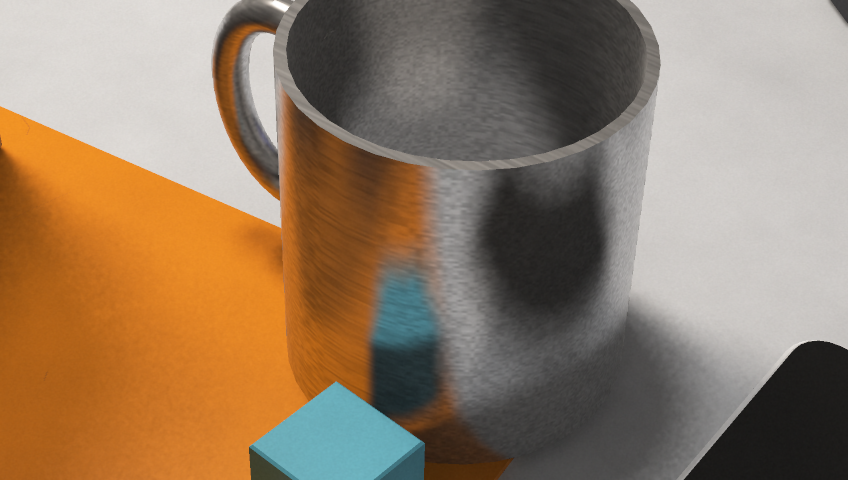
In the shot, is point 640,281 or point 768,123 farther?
point 768,123

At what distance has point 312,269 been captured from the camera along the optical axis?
1.369 feet

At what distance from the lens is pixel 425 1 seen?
17.63 inches

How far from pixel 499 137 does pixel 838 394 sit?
0.112 meters

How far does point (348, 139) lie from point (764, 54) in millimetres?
234

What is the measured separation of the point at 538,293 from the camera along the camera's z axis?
1.322 ft

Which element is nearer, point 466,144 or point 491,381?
point 491,381

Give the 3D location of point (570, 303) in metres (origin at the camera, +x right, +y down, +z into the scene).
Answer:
(0.034, 0.015, 0.411)

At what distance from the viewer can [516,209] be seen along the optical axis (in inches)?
15.09

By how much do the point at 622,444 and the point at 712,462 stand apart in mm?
25

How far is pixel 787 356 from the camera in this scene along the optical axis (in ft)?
1.506

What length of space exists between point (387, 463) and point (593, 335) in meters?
0.063

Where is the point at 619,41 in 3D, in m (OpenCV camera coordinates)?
(0.047, -0.048, 0.428)

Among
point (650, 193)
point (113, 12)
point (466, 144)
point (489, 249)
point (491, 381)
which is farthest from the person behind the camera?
point (113, 12)

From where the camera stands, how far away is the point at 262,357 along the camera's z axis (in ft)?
1.521

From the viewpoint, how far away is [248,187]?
20.40 inches

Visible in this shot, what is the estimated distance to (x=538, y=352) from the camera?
1.366 feet
